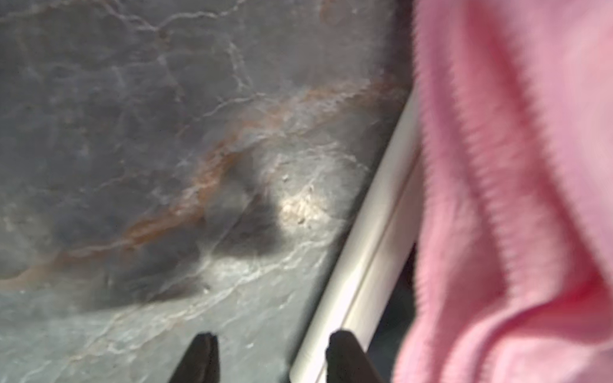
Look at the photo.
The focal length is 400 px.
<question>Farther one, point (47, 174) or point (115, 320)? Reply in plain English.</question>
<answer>Point (115, 320) is the more distant one.</answer>
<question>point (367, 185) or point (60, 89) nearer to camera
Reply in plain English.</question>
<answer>Going with point (60, 89).</answer>
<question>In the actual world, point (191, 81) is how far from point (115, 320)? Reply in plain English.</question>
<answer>Around 2.5 inches, point to point.</answer>
